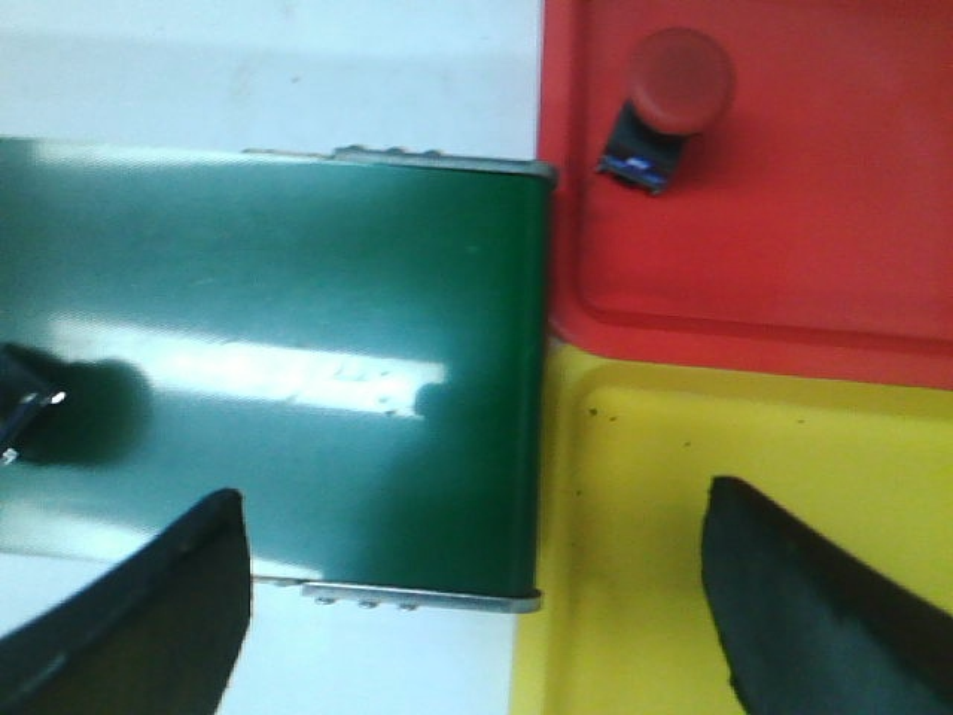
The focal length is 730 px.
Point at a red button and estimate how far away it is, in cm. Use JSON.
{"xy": [682, 73], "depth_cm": 26.2}
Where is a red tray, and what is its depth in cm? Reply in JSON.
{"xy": [792, 253], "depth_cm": 33.0}
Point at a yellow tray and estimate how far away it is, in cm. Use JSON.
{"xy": [852, 455], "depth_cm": 32.2}
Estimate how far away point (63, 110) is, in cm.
34.0
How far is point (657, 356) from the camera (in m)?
0.295
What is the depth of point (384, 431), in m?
0.257
